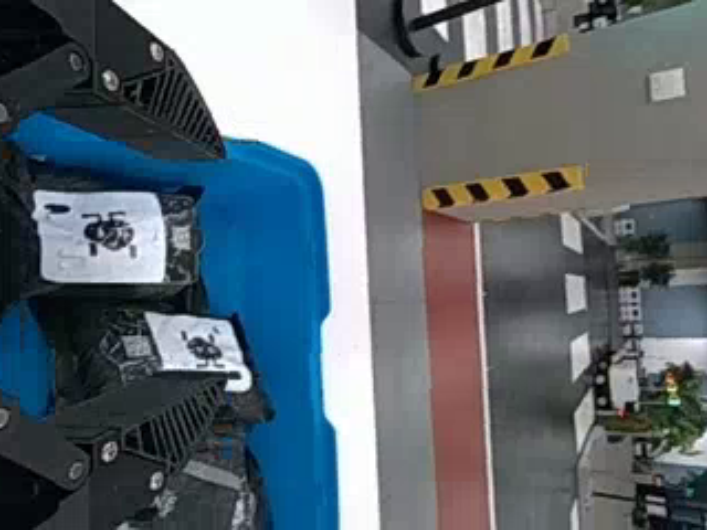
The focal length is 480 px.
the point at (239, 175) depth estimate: 345mm
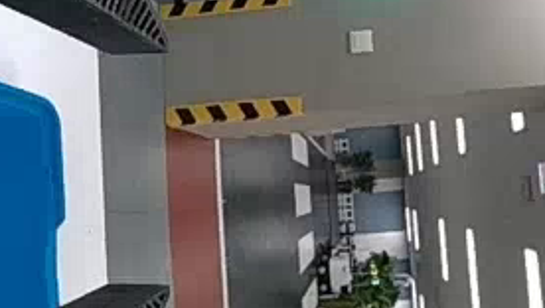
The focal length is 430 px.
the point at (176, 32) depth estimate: 2624mm
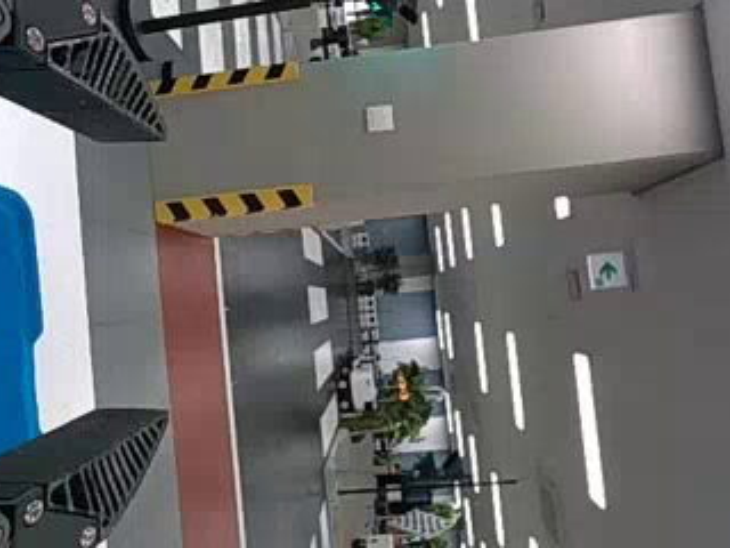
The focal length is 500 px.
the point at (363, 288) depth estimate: 10721mm
